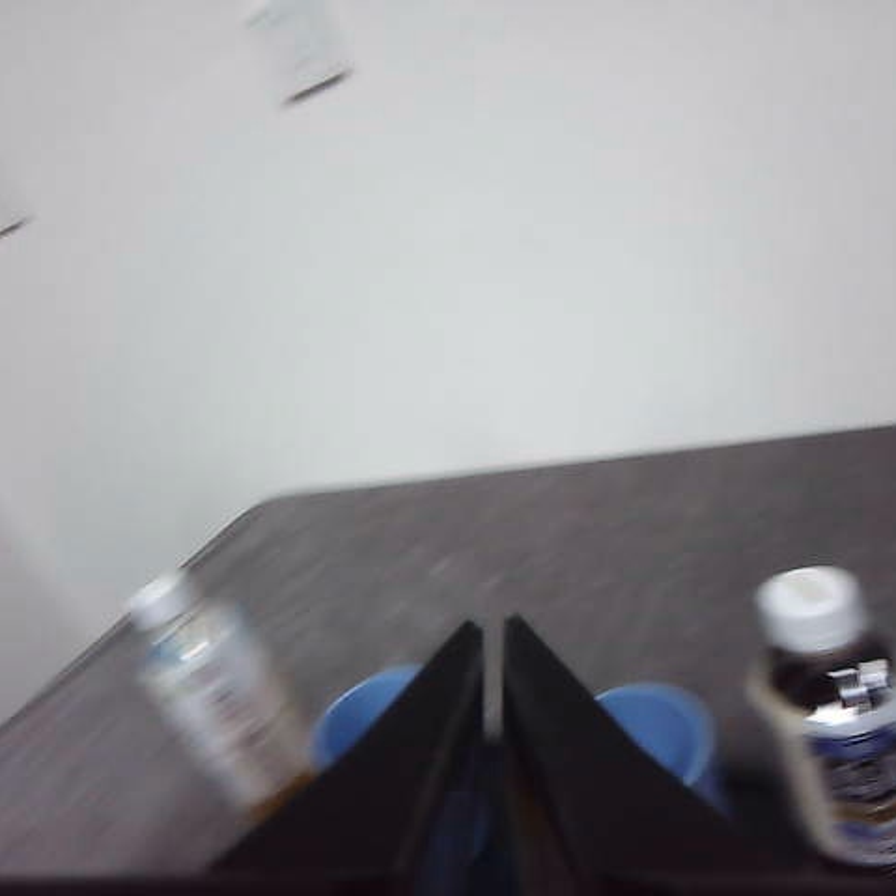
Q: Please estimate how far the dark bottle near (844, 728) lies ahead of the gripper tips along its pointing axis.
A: Still 13.7 cm.
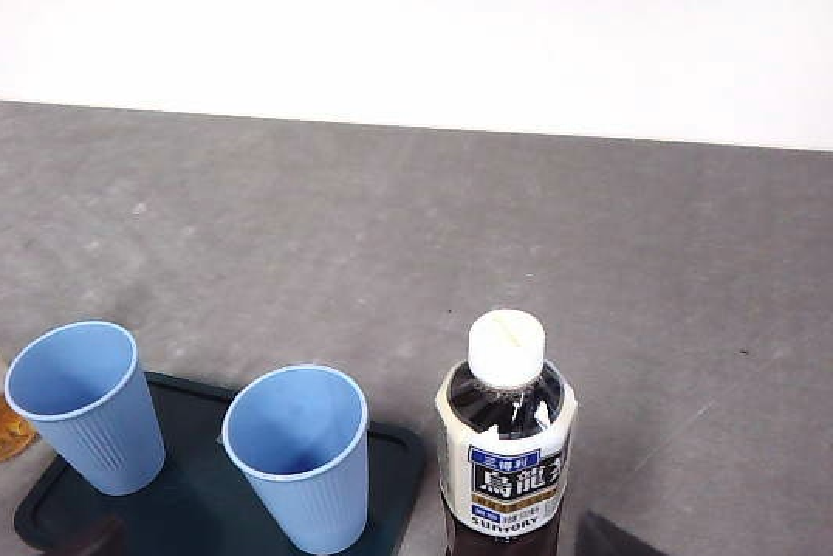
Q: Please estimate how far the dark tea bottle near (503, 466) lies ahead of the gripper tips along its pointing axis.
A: Still 15.9 cm.
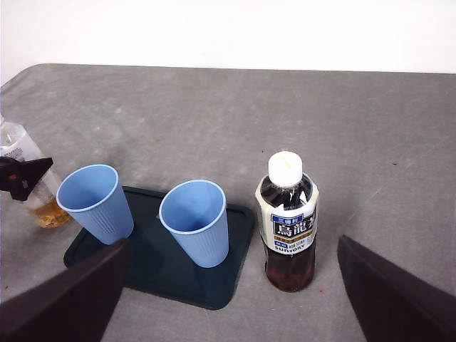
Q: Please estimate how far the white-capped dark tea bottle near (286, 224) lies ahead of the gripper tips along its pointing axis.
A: Still 16.1 cm.
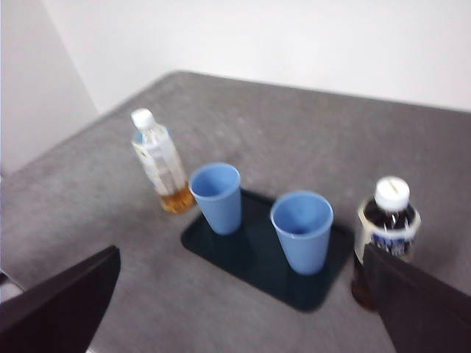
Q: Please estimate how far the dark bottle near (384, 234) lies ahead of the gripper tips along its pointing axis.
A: Still 19.2 cm.
